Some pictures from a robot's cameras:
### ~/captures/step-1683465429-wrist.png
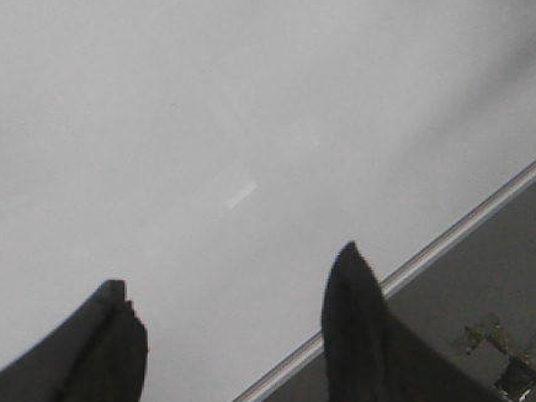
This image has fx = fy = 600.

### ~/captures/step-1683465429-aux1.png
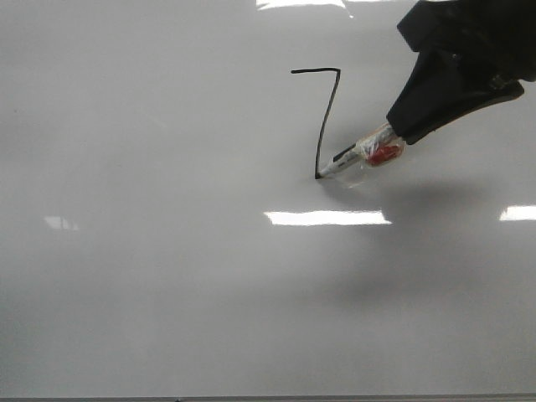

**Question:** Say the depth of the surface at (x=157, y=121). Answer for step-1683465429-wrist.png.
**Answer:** 31.2cm.

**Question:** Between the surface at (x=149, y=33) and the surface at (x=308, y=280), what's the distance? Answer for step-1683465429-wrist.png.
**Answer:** 19.7cm.

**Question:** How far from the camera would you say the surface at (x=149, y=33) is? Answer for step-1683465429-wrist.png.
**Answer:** 29.3cm.

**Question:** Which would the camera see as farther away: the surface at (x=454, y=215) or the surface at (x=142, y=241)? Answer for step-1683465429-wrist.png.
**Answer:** The surface at (x=454, y=215).

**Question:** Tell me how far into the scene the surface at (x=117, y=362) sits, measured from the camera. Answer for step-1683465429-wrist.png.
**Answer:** 10.4cm.

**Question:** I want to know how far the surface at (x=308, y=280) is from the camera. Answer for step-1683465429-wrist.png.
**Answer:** 40.8cm.

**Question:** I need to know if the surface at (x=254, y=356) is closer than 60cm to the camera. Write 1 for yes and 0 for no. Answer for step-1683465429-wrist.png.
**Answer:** 1

